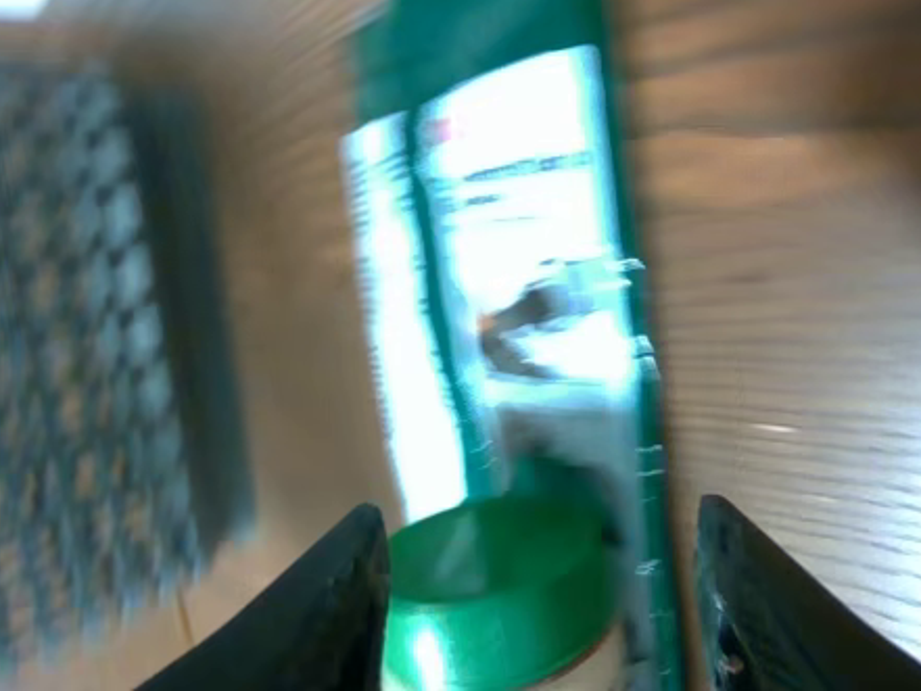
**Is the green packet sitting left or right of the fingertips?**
left

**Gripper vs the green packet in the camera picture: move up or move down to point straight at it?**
up

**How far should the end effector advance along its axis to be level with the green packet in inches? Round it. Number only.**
5

